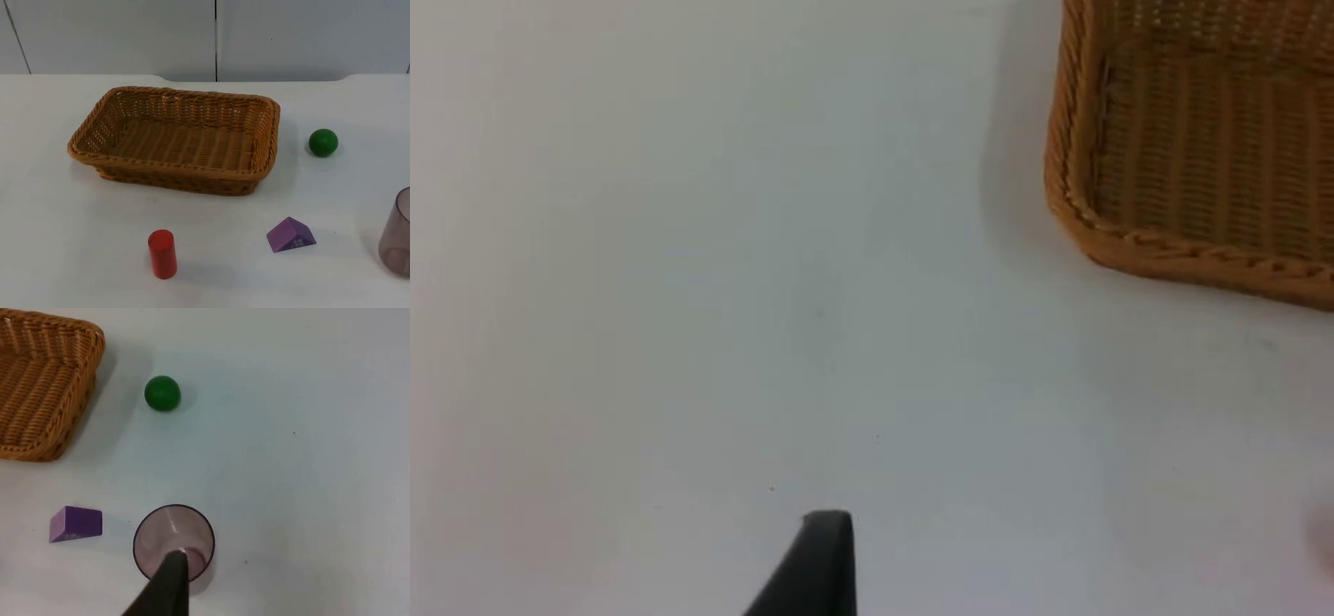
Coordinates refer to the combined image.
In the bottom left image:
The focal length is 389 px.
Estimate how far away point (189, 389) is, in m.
0.518
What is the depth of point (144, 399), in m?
0.515
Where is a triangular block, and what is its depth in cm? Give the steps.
Location: (75, 523)
Edge pixels: (49, 525), (102, 519)
Size in pixels = √((102 − 49)² + (525 − 519)²) = 53 px
Real size ≈ 5.8 cm
Distance from the camera = focal length × real size / size in pixels = 389 × 5.8 / 53 = 42.6 cm
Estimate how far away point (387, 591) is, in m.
0.390
